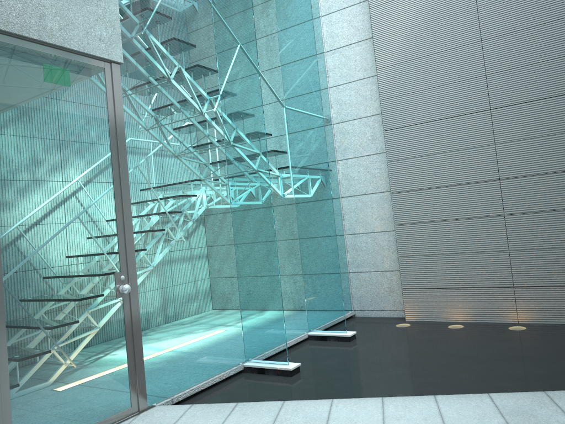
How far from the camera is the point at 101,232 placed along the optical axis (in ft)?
8.93

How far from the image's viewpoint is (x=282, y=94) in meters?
4.53

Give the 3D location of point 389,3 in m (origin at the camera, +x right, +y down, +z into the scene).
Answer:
(1.05, -1.88, 4.80)

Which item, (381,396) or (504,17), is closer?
(381,396)

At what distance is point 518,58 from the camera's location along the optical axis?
418cm

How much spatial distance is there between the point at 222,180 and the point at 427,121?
2127 mm

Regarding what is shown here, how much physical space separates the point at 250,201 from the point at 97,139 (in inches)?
47.6

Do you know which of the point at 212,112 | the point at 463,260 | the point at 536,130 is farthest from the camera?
the point at 463,260

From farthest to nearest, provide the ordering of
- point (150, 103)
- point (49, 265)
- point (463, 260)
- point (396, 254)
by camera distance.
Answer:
point (396, 254) → point (463, 260) → point (150, 103) → point (49, 265)

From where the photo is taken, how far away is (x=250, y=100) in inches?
141

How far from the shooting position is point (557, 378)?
9.23 ft

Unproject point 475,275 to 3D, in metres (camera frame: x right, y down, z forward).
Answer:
(1.73, 0.72, 4.36)

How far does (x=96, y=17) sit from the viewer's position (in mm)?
2835

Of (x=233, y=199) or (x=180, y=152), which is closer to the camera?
(x=180, y=152)

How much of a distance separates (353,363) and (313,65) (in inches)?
99.9

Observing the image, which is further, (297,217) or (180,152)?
(297,217)

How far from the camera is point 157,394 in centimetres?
291

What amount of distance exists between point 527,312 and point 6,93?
13.5 ft

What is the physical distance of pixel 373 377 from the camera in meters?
3.15

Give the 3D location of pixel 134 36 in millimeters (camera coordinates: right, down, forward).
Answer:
(-937, -1005, 3094)

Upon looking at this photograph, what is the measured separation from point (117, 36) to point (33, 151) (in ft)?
3.05

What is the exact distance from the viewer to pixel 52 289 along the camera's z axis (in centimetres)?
244

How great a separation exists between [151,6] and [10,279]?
1.95 meters
